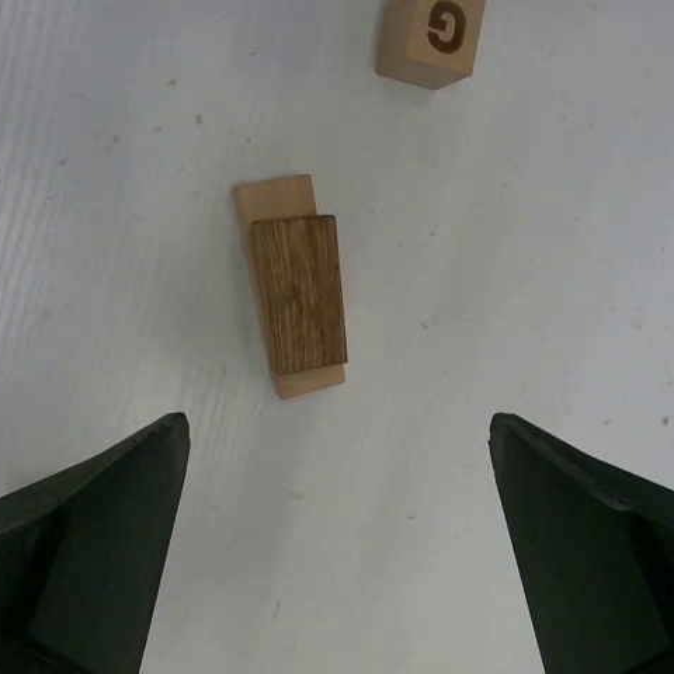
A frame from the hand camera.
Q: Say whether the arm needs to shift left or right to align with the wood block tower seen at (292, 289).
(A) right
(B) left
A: B
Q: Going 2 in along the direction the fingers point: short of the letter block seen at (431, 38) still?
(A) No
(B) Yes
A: B
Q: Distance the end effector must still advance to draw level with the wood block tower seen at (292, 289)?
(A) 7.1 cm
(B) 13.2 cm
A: A
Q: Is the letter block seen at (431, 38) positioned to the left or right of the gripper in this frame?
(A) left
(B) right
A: B
